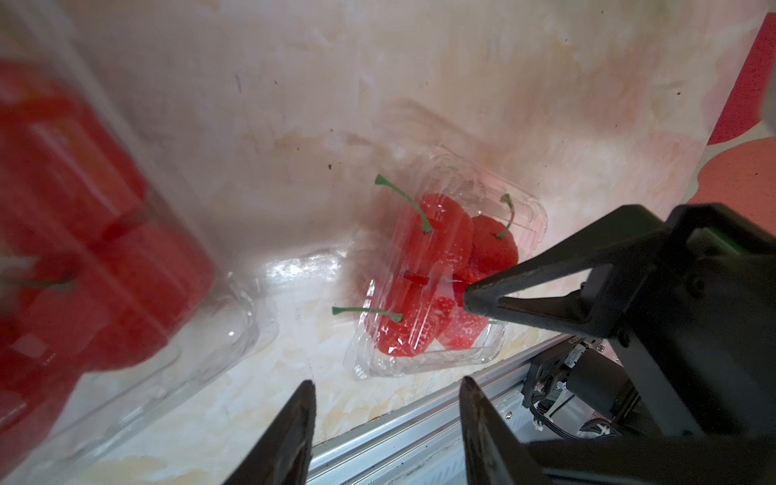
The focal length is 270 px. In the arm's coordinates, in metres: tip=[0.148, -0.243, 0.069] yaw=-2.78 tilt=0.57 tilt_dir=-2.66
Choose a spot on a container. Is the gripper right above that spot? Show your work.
Container: pixel (427, 266)
Spot straight below the gripper: (324, 304)
Error right in the image: about 0.044 m
Error up in the image: about 0.020 m
Image right, in the arm's axes = (cos(yaw), sin(yaw)) = (cos(-2.78), sin(-2.78)) = (-0.935, -0.354)
Image up, in the arm's axes = (-sin(yaw), cos(yaw)) = (0.354, -0.935)
Move = error right * image right + error up * image up = 0.044 * (-0.935, -0.354) + 0.020 * (0.354, -0.935) = (-0.034, -0.034) m
Goal = tip + move = (0.148, -0.243) + (-0.034, -0.034) = (0.114, -0.277) m
Length of the move = sqrt((-0.034)^2 + (-0.034)^2) = 0.048 m
Lined up (within 0.02 m)? 0.048 >= 0.02, so no
